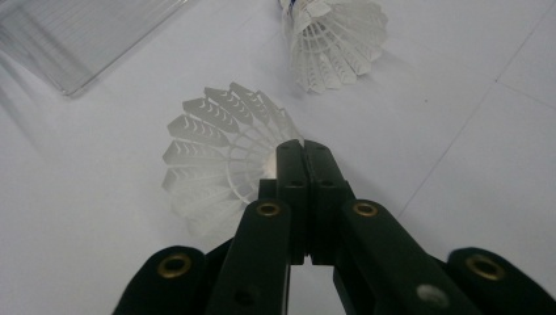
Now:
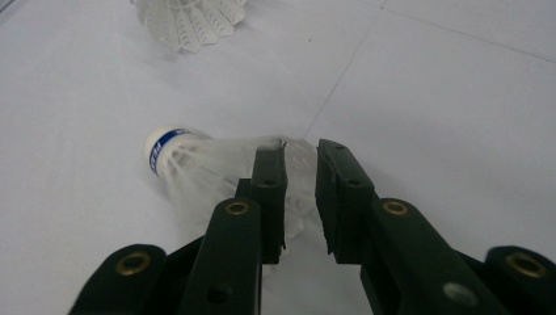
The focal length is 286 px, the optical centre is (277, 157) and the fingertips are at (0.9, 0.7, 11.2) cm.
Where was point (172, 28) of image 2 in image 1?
[304, 70]
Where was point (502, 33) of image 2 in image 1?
out of view
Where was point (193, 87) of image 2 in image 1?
[318, 126]
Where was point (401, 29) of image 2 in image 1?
[513, 104]
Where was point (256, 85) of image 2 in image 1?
[374, 135]
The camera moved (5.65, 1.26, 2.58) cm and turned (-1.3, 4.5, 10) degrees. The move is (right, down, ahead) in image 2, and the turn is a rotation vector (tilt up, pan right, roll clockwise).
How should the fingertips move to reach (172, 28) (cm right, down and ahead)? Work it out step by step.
Match in image 1: (304, 70)
Lens distortion: small
Without the rotation = (304, 70) rotated by (1.3, -4.5, -10) degrees = (266, 62)
Shift in x = 266 − 172 = 94 px
Pixels from centre = 266 − 277 = -11 px
Depth = (focal length × move right − pixels from centre × move ahead) / shift = (286 × 5.65 − (-11) × 2.58) / 94 = (1615.9 − (-28.38)) / 94 = 1644.28 / 94 = 17.5 cm
Right of the camera = (x − centre x) × depth / focal length = (172 − 277) × 17.5 / 286 = -6.4 cm
Down from the camera = (y − centre y) × depth / focal length = (28 − 157) × 17.5 / 286 = -7.9 cm
From the fingertips = (right, down, depth) − fingertips = (-6.4, -7.9, 17.5) − (0.9, 0.7, 11.2) = (-7.3, -8.6, 6.3) cm
Between the fingers? no
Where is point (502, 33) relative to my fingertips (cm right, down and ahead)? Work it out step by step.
Match in image 1: out of view, so can't triangulate
Depth by eye ≈ 15.7 cm
Right of the camera ≈ 12.5 cm
Down from the camera ≈ -6.9 cm
From the fingertips = (right, down, depth) − fingertips = (12.5, -6.9, 15.7) − (0.9, 0.7, 11.2) = (11.6, -7.6, 4.5) cm
Between the fingers? no
